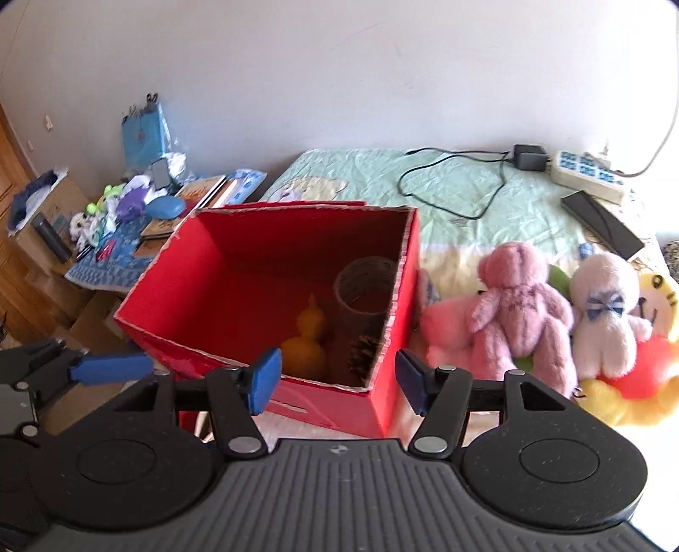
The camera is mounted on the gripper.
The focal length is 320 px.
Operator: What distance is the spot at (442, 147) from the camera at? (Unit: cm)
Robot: 61.8
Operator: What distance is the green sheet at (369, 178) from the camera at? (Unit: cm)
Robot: 59.2
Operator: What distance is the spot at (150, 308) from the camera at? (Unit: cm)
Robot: 33.3
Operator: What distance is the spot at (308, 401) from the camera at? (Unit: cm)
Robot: 22.5
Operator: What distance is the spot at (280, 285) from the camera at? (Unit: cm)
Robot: 44.1
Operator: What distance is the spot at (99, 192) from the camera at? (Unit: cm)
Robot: 125.0
